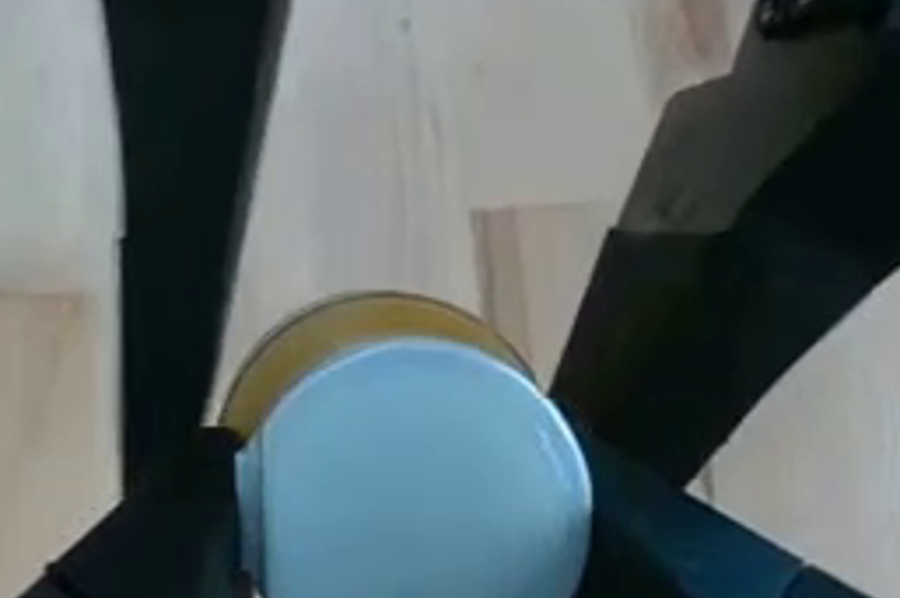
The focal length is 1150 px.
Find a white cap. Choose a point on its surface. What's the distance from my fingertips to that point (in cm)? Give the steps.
Where the fingertips would meet: pixel (414, 487), depth ≈ 10.9 cm
White cap: pixel (418, 480), depth ≈ 8.6 cm
Forward = object depth - fingertip depth = 8.6 - 10.9 = -2.3 cm
Right of the fingertips ≈ -0.2 cm
Down from the fingertips ≈ -0.4 cm
Total distance = √(forward² + right² + down²) = √((-2.3)² + (-0.2)² + (-0.4)²) = 2.3 cm
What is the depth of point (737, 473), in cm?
24.5
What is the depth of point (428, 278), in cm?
26.0
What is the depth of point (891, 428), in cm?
24.6
